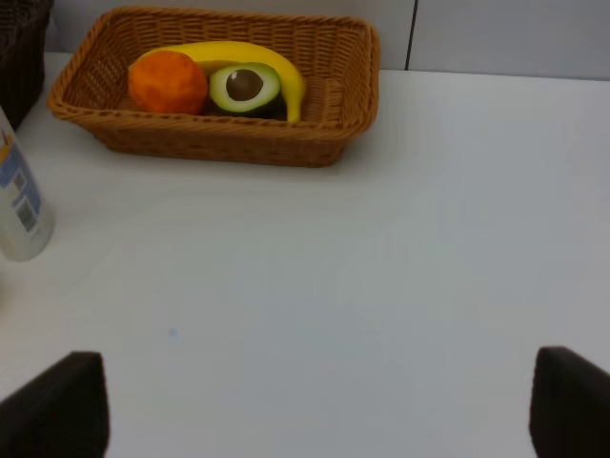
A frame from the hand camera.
The remaining forward travel before the fingers are even with the white bottle at <20, 206> is thirty-three centimetres.
Lining my fingers up with the white bottle at <20, 206> takes a sideways move of twenty-two centimetres left.
